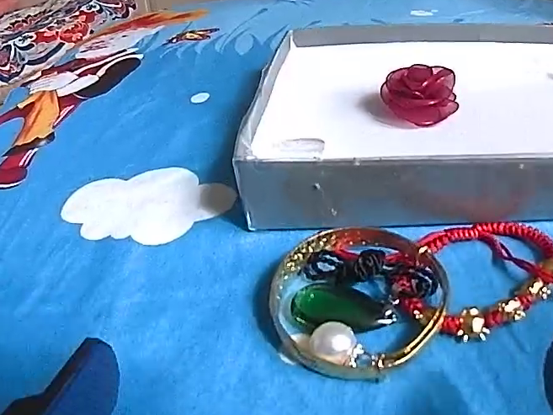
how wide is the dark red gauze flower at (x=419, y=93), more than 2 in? No
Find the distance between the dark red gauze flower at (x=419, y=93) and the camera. 26.3 cm
